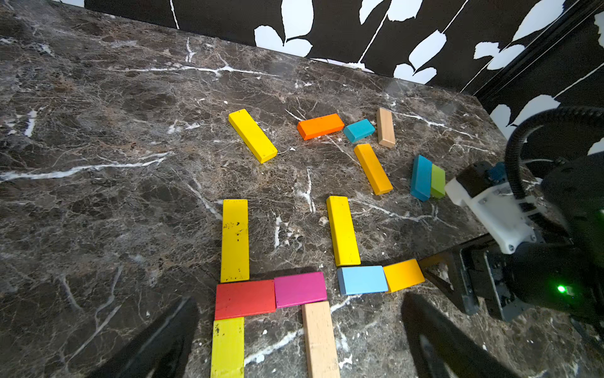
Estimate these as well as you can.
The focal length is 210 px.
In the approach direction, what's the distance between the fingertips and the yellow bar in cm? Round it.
13
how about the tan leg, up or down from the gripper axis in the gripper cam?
down
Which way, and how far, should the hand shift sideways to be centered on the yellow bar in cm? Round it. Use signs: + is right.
-7
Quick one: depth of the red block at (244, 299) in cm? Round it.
22
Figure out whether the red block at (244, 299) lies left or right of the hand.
left
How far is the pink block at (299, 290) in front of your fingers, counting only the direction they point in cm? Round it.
10
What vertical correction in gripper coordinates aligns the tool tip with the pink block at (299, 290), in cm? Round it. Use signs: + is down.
12
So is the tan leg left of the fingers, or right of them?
right
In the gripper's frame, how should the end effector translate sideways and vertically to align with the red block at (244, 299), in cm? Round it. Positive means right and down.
[-5, 11]
